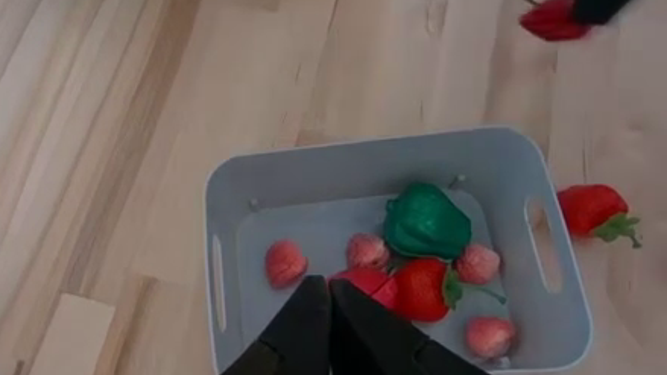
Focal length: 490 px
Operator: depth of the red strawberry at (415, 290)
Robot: 12.1 in
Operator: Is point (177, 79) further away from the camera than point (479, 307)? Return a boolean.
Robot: true
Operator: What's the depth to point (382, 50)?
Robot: 16.5 in
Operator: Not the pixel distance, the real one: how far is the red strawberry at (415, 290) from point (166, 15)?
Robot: 12.2 in
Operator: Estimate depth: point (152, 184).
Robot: 14.2 in
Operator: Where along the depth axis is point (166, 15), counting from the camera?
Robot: 16.6 in
